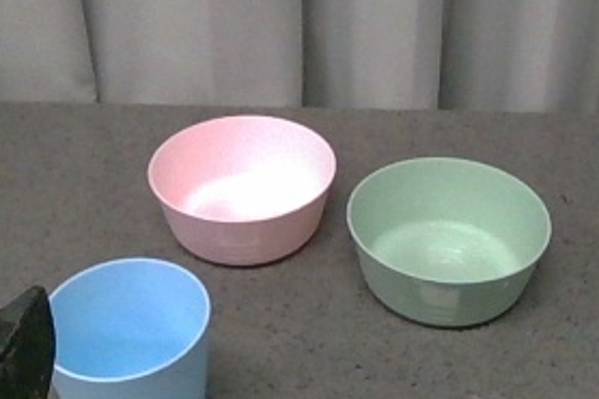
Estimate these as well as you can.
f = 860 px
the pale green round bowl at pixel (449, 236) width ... 11.4 centimetres.
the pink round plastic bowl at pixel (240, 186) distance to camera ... 60.1 centimetres.
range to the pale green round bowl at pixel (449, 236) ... 55.0 centimetres.
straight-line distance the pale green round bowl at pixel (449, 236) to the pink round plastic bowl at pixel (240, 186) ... 15.0 centimetres.
